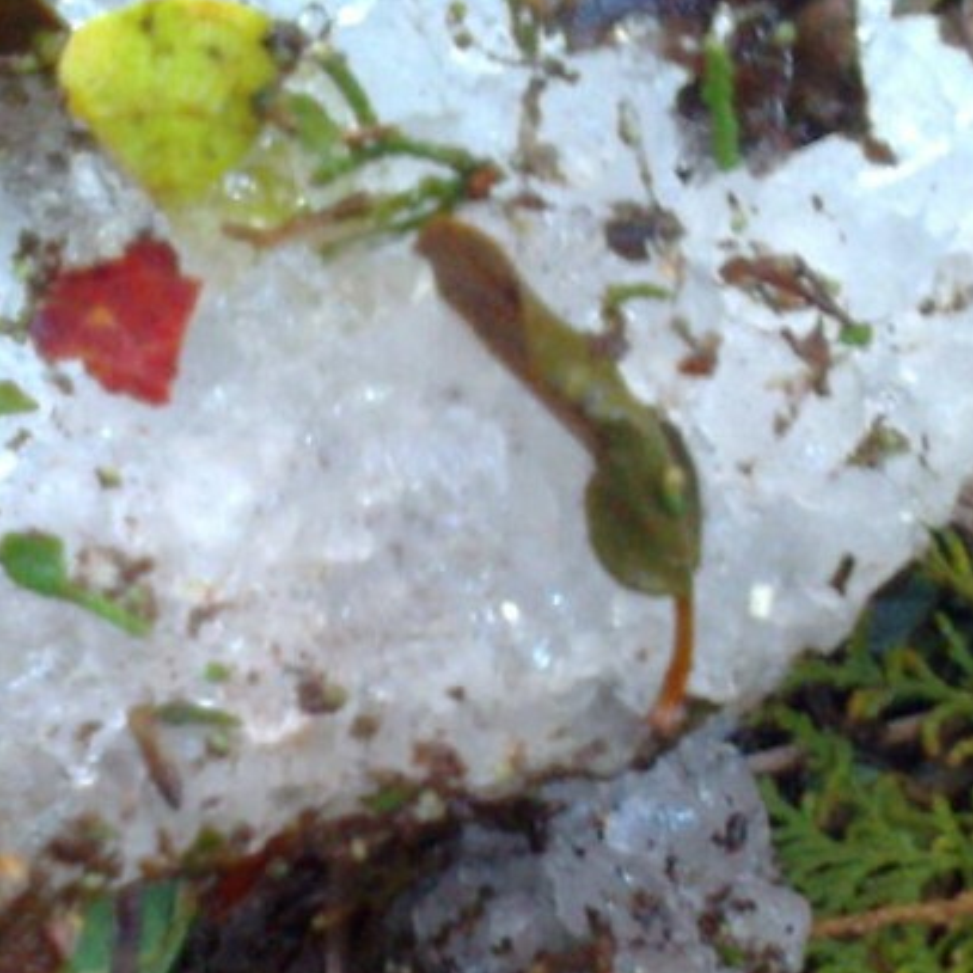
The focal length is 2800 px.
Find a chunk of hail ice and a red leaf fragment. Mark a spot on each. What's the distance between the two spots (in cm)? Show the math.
Chunk of hail ice: at (359, 412), depth ≈ 28.6 cm
Red leaf fragment: at (123, 319), depth ≈ 28.7 cm
Offset across the image ≈ 2.6 cm
Depth offset = 28.7 - 28.6 = 0.1 cm
Straight-line distance = √(offset across the image² + depth offset²) = √(2.6² + 0.1²) = 2.6 cm
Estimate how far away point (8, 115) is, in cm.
28.6
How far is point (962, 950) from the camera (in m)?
0.327
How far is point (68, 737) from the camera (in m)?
0.283
